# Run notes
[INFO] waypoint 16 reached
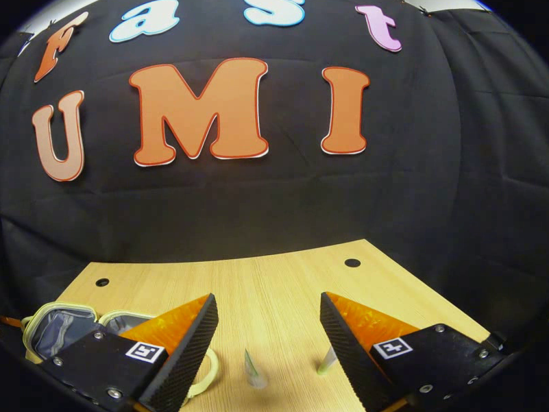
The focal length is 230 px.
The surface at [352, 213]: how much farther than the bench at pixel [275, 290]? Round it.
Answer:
0.17 metres behind.
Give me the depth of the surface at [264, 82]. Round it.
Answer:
That's 0.49 metres.
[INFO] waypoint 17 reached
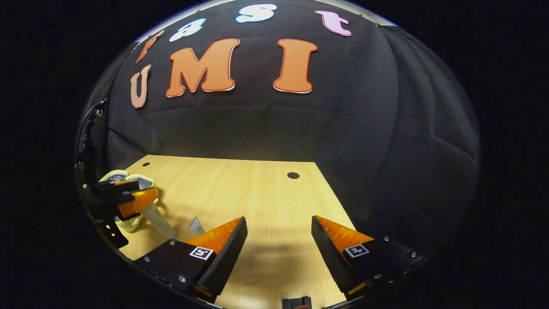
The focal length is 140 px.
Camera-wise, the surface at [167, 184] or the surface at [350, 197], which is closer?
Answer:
Looks like the surface at [167, 184].
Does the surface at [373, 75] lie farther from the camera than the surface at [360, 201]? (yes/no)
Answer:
no
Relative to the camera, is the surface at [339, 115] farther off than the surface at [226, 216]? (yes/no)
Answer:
yes
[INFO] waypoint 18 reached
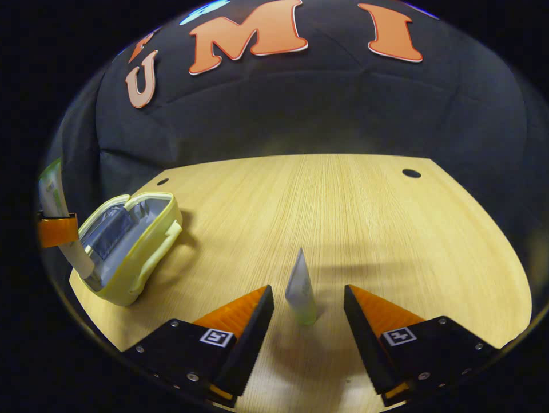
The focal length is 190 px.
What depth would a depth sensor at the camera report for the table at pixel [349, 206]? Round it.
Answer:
That's 0.34 metres.
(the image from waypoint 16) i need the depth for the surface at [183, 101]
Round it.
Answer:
The depth is 0.46 metres.
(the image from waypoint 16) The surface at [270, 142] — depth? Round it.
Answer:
0.57 metres from the camera.
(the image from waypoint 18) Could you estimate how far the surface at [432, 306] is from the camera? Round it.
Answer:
Approximately 0.13 metres.
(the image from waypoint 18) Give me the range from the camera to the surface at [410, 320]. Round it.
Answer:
It's 0.06 metres away.
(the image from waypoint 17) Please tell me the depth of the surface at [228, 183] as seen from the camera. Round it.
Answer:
Around 0.52 metres.
